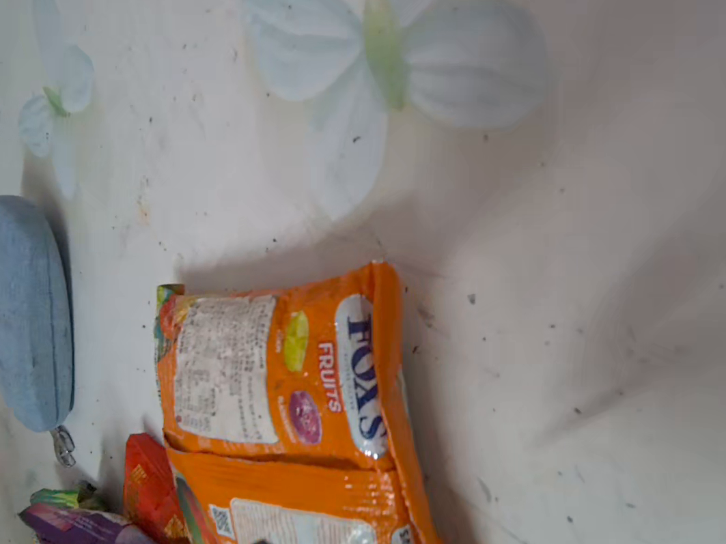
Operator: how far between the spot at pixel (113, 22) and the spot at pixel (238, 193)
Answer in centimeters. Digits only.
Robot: 11.2
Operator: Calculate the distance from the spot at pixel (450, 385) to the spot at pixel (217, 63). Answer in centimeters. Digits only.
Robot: 14.7
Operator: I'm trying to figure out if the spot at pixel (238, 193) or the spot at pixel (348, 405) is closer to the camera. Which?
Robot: spot at pixel (348, 405)
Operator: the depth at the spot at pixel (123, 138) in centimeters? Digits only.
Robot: 24.9
